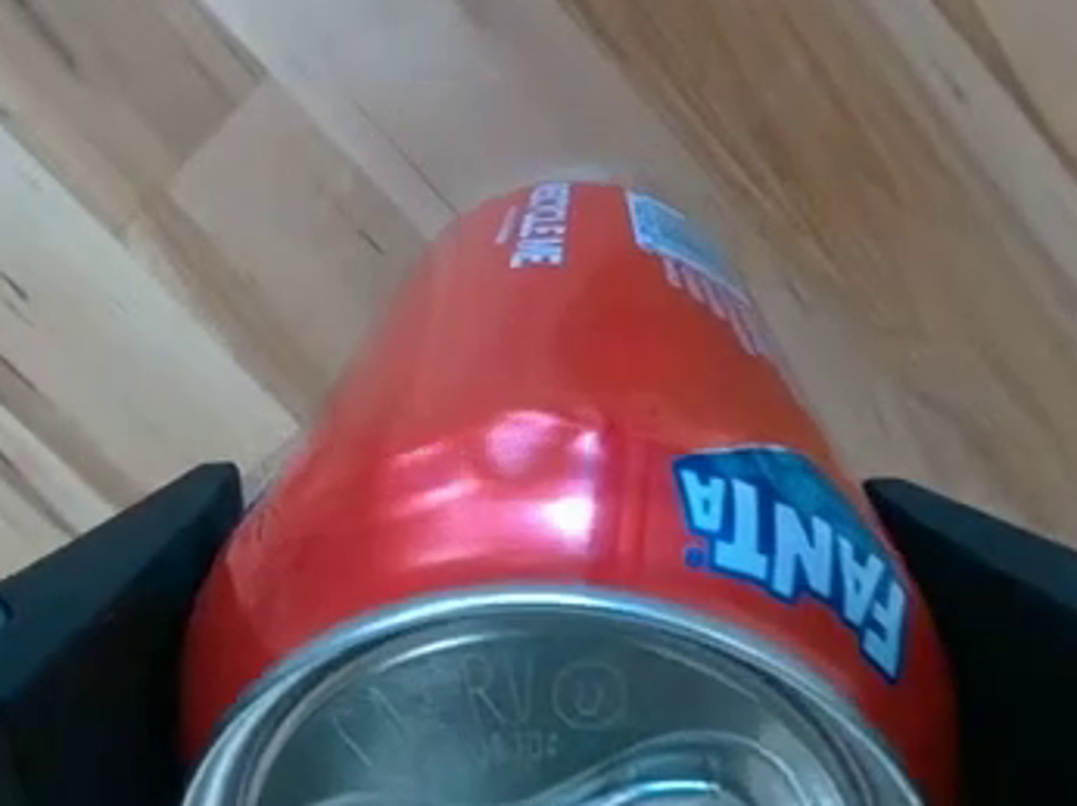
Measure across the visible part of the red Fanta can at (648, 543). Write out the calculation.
Real size ~ 5.1 cm
Endpoints: (231, 543), (885, 543)
Size in the image = 885 - 231 = 654 px
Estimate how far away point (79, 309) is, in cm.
19.4
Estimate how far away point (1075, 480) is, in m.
0.18
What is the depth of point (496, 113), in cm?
17.3
